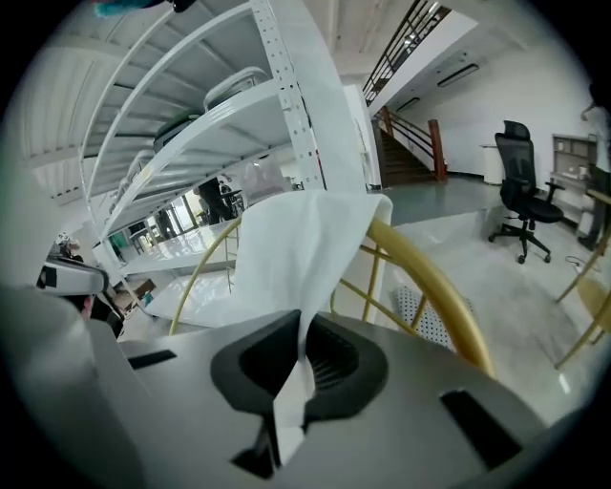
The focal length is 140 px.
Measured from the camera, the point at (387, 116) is 3.40 meters away.
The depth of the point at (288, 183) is 1.46 meters.
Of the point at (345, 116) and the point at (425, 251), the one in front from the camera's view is the point at (345, 116).
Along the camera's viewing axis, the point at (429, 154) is 2.45 meters out.
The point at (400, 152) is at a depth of 3.06 meters.
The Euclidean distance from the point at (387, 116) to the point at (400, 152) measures 1.71 meters.
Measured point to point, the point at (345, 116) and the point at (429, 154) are 3.50 meters apart.
